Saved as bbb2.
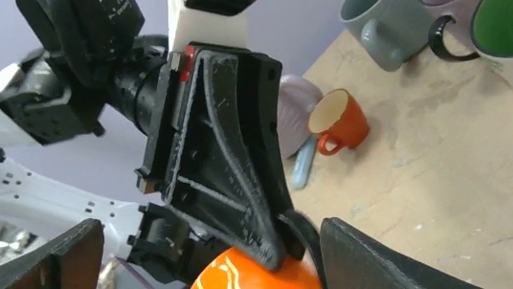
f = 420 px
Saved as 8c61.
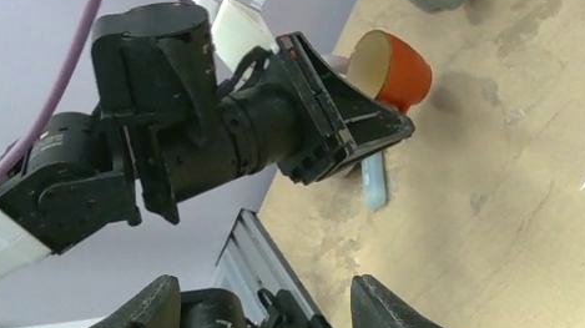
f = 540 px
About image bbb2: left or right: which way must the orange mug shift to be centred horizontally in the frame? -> left
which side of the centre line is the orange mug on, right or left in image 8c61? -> right
